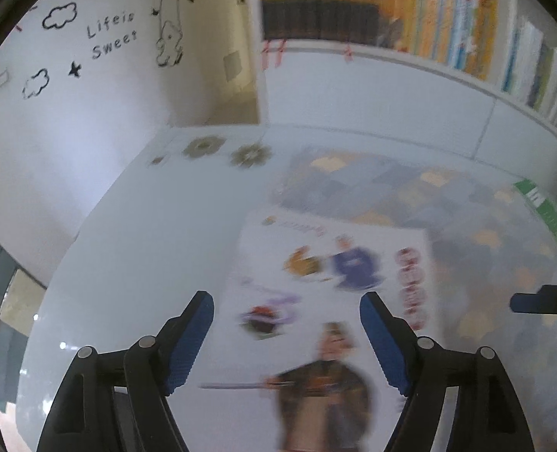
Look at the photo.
Tell which is farther away: the point at 378,341 or the patterned tablecloth at 421,190. Use a full sentence.

Comparing the patterned tablecloth at 421,190 and the point at 378,341, the more distant object is the patterned tablecloth at 421,190.

The point at 396,50 is how far from the camera? No need to be exact. Use a full sentence.

The camera is separated from the point at 396,50 by 0.32 m.

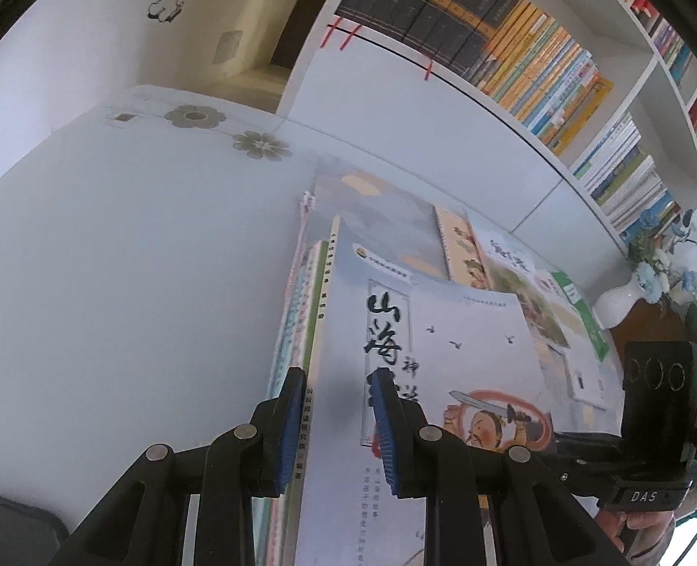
Tell which is farther away: the point at 304,200 or the point at 508,87. Use a full sentence.

Comparing the point at 508,87 and the point at 304,200, the more distant object is the point at 508,87.

The point at 406,411 is how far from the camera? No need to be exact. Use a full sentence.

The camera is separated from the point at 406,411 by 0.09 m.

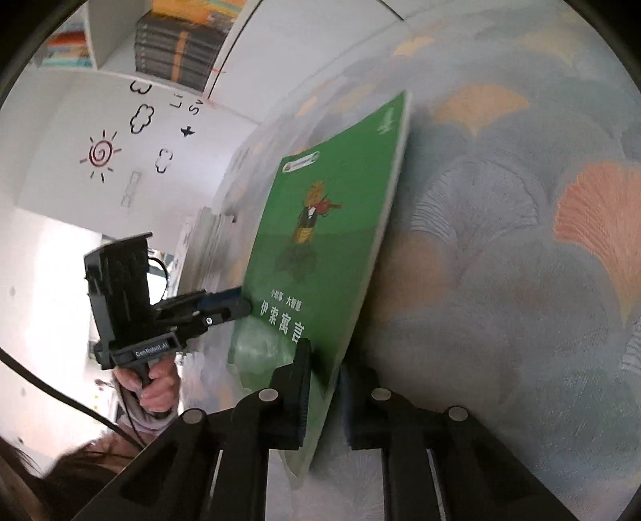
Tell which is farther away: the point at 419,405 or the book at 329,225. Use a full sentence.

Comparing the book at 329,225 and the point at 419,405, the more distant object is the book at 329,225.

The point at 397,261 is how far from the camera? No need to be exact. Use a full sentence.

The camera is separated from the point at 397,261 by 0.10 m.

